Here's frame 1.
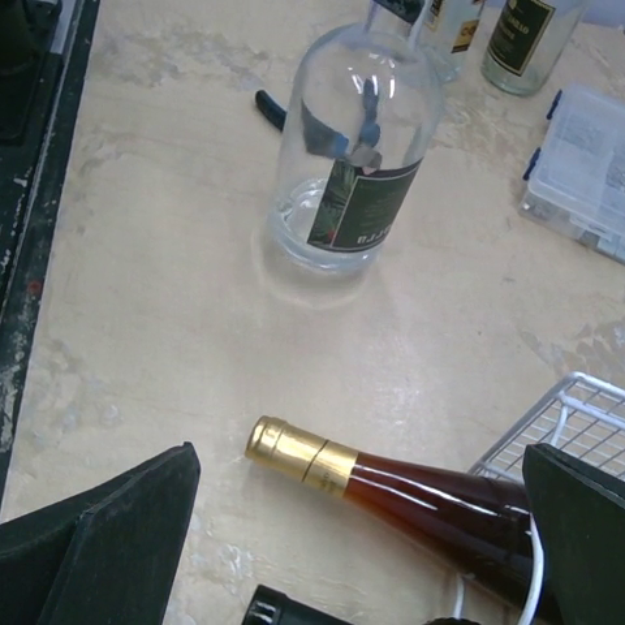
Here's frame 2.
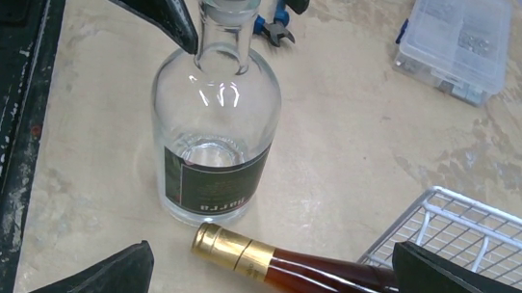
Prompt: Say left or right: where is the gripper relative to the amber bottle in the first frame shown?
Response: left

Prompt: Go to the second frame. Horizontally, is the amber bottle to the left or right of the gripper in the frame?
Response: right

